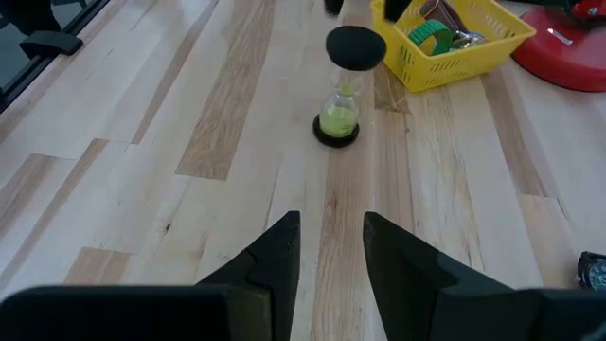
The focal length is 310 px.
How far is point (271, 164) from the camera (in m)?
0.284
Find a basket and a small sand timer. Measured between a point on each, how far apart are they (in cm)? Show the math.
Basket: pixel (423, 71), depth ≈ 31.4 cm
Small sand timer: pixel (356, 47), depth ≈ 22.4 cm
Offset across the image ≈ 8.5 cm
Depth offset = 31.4 - 22.4 = 9.0 cm
Distance = √(offset across the image² + depth offset²) = √(8.5² + 9.0²) = 12.4 cm
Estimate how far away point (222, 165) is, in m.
0.280
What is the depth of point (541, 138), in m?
0.324
